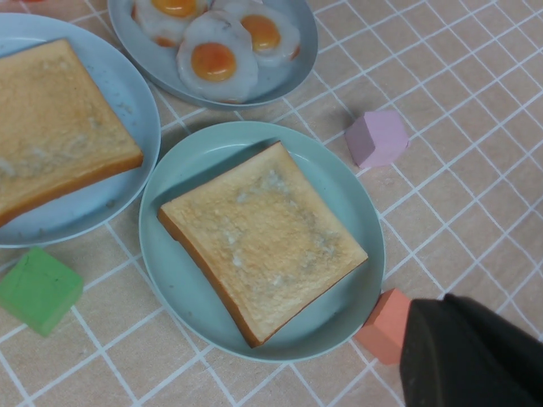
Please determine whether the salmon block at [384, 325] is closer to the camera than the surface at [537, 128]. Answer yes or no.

Yes.

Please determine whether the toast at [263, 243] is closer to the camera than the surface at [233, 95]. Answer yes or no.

Yes.

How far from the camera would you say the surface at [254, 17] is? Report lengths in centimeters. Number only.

48.3

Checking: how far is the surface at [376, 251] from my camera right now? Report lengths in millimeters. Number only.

398

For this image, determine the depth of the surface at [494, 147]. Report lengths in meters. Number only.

0.522

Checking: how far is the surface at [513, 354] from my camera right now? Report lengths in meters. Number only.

0.095

